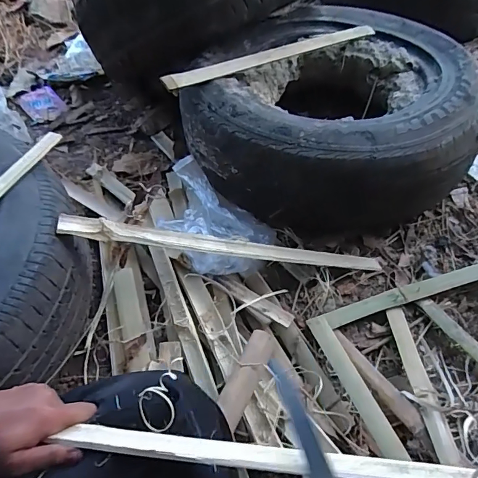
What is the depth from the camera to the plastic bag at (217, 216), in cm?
67.0
